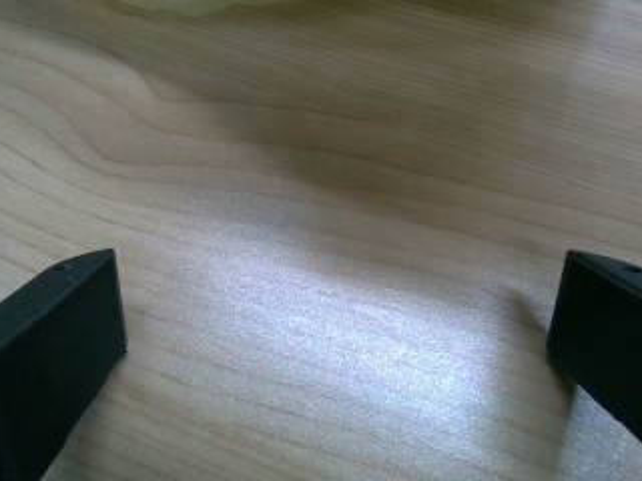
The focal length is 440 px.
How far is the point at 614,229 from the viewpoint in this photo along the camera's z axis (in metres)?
0.115

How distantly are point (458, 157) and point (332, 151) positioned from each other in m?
0.035

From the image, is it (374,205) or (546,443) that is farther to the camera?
(374,205)

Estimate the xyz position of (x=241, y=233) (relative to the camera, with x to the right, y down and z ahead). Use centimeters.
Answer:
(-2.0, -0.2, 10.9)

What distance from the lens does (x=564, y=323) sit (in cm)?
8.3

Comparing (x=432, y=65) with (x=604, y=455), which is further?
(x=432, y=65)

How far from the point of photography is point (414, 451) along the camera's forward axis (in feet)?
0.293

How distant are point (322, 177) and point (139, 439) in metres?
0.075

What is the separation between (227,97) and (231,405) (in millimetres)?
87

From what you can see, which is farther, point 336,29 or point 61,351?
point 336,29

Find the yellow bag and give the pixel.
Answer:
[191,5]

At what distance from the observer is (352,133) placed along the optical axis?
0.408ft

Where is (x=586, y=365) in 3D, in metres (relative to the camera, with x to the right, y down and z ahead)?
(0.047, 0.022, 0.079)

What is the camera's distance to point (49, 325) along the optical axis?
62 millimetres

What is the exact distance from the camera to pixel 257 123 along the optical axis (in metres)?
0.124

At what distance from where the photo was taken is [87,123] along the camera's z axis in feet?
0.400

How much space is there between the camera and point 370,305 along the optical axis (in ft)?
0.336

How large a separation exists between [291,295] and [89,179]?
64mm
